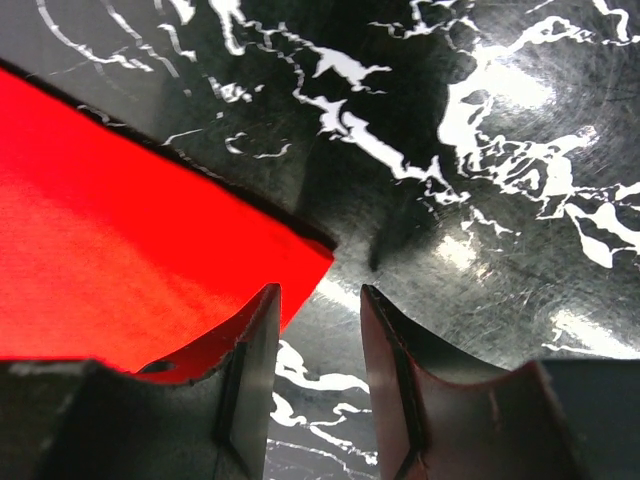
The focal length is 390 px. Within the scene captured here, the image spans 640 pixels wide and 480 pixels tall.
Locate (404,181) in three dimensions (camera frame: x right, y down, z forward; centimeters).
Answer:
(2.7, -2.1, 13.4)

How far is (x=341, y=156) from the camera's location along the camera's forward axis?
0.133 m

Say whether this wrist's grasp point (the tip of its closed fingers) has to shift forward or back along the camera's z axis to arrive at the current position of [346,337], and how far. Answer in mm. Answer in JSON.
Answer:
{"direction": "forward", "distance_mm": 29}

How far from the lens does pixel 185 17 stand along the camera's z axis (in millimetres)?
119

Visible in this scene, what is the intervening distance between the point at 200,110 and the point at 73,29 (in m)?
0.048

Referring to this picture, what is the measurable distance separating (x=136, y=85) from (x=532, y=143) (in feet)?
0.431

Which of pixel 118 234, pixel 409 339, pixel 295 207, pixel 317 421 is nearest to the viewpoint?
pixel 409 339

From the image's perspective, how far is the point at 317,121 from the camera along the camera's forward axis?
128mm

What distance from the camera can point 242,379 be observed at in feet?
0.270

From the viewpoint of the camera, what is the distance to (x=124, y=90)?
13.6 centimetres

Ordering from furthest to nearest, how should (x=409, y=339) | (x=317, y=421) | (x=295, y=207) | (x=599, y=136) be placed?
(x=317, y=421) > (x=295, y=207) > (x=599, y=136) > (x=409, y=339)

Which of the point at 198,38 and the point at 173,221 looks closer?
the point at 198,38

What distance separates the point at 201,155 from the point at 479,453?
129mm

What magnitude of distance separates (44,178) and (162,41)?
0.275 feet

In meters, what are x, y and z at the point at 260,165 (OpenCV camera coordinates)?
(-0.023, -0.028, 0.141)

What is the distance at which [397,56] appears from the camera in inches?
4.47

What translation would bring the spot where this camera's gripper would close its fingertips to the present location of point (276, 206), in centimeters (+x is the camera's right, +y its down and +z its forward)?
(-1.6, -3.4, 0.0)

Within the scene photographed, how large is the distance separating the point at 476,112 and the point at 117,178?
0.134 m

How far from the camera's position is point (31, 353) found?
9.28 inches

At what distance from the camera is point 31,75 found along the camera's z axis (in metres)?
0.139

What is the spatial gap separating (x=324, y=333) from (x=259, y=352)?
3.18 inches

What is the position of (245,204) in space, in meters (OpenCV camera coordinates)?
(-0.030, -0.015, 0.150)

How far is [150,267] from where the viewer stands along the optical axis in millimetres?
177

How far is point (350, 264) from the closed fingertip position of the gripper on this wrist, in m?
0.018

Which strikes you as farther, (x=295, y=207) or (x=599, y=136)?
(x=295, y=207)

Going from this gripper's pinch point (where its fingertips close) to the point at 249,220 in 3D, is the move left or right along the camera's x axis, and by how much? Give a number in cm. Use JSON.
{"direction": "left", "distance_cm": 2.7}

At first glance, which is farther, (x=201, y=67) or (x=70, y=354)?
(x=70, y=354)
